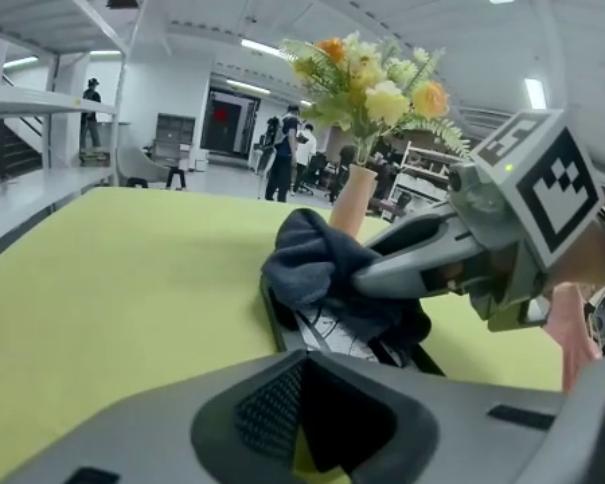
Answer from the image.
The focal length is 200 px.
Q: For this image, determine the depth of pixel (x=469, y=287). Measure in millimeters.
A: 133
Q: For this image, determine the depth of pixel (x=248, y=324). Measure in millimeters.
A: 149
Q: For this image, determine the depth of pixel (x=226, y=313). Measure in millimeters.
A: 152
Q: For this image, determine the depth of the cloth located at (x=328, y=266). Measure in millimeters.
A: 158
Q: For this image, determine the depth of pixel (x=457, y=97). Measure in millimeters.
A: 2730
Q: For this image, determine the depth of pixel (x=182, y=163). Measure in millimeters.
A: 4173
